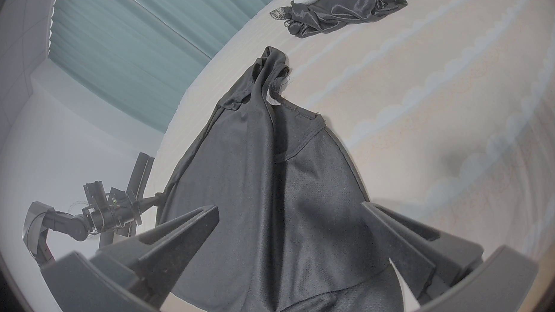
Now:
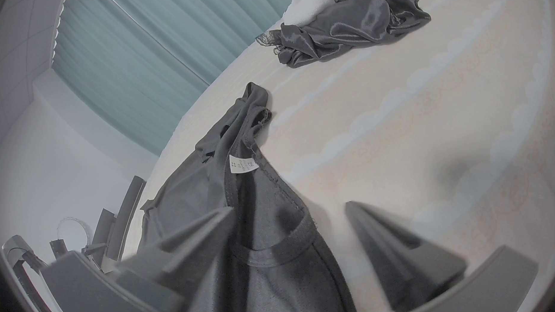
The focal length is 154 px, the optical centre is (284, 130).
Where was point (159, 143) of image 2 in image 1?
[164, 119]
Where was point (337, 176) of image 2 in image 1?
[335, 98]
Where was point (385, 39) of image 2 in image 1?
[370, 18]
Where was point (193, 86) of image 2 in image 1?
[195, 61]
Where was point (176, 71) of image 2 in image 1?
[178, 46]
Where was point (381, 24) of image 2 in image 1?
[368, 7]
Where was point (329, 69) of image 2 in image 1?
[330, 38]
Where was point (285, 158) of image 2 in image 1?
[300, 95]
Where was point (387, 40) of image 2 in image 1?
[372, 19]
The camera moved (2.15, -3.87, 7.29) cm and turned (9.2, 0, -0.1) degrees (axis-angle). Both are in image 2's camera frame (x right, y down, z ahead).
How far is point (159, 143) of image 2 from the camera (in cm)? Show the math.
In image 1: (164, 119)
Lens distortion: too large to triangulate
Depth ~ 192.6 cm
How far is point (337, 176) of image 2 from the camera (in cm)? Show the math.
In image 1: (335, 98)
Lens distortion: small
Corrected for the turn = (335, 98) rotated by (-9.2, 0, 0.1) degrees = (334, 123)
Parallax in y = 123 - 176 = -53 px
Pixels from centre = 123 - 130 = -7 px
Depth = (focal length * move down - pixels from centre * move ahead) / parallax = (154 * (-3.87) - (-7) * 7.29) / (-53) = (-595.98 - (-51.03)) / (-53) = -544.95 / (-53) = 10.3 cm
